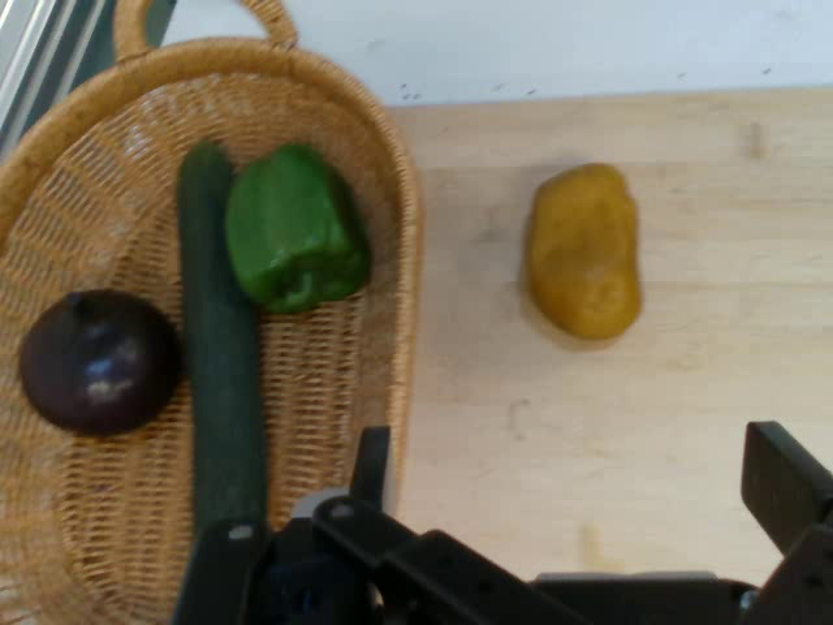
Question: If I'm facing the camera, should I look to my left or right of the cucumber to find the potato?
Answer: left

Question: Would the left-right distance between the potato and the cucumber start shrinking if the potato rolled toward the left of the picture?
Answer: yes

